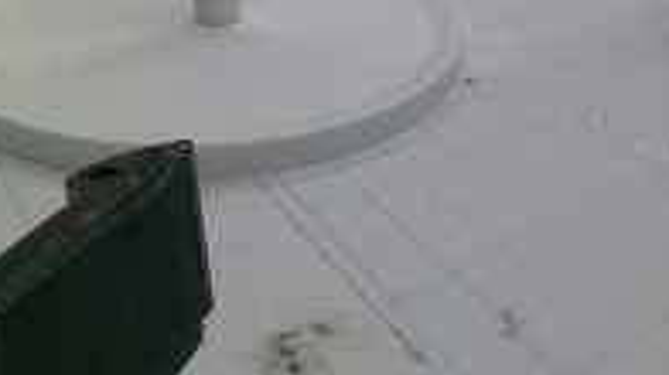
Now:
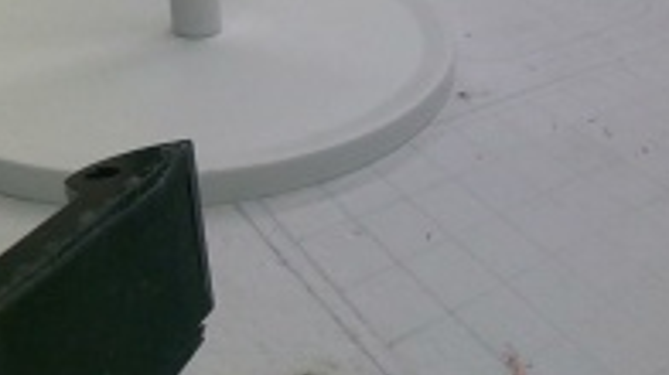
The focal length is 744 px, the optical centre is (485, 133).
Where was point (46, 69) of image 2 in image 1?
[78, 52]
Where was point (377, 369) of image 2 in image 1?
[383, 322]
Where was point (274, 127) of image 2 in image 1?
[291, 106]
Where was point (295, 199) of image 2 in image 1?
[309, 172]
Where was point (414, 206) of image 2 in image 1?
[421, 180]
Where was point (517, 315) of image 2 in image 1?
[514, 277]
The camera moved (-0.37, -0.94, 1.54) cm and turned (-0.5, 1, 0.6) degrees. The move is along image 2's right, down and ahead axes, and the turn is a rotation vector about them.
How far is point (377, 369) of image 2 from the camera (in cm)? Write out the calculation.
In image 1: (383, 322)
Lens distortion: small
Corrected for the turn = (383, 322) rotated by (0.5, -1, -0.6) degrees = (372, 317)
Parallax in y = 317 - 369 = -52 px
Pixels from centre = 317 - 133 = 184 px
Depth = (focal length * move down - pixels from centre * move ahead) / parallax = (744 * (-0.94) - 184 * 1.54) / (-52) = (-699.36 - 283.36) / (-52) = -982.72 / (-52) = 18.9 cm
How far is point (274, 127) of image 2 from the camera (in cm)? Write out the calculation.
In image 1: (291, 106)
Lens distortion: small
Corrected for the turn = (291, 106) rotated by (0.5, -1, -0.6) degrees = (277, 101)
Parallax in y = 101 - 127 = -26 px
Pixels from centre = 101 - 133 = -32 px
Depth = (focal length * move down - pixels from centre * move ahead) / parallax = (744 * (-0.94) - (-32) * 1.54) / (-26) = (-699.36 - (-49.28)) / (-26) = -650.08 / (-26) = 25.0 cm
